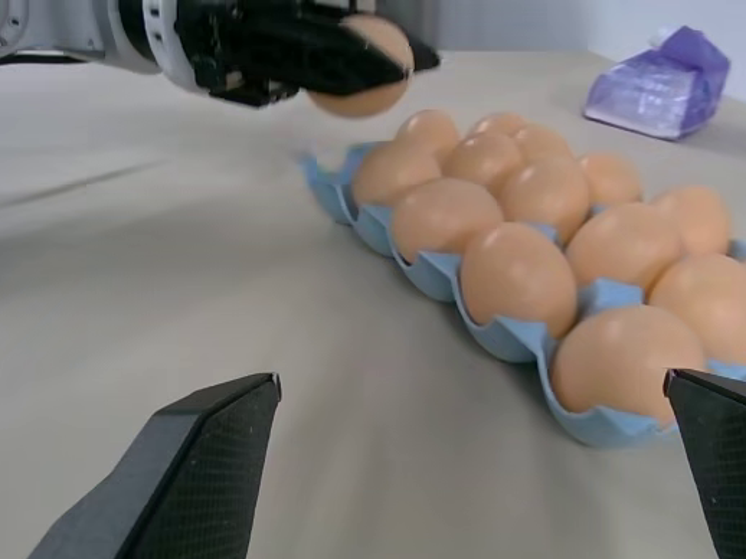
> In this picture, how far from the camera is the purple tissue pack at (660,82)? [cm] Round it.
Approximately 53 centimeters.
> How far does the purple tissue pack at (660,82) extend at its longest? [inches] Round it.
Approximately 5 inches.
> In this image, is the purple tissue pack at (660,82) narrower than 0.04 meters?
No.
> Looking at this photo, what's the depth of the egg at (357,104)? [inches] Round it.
Approximately 11 inches.
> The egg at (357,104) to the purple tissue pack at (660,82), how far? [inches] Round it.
Approximately 15 inches.
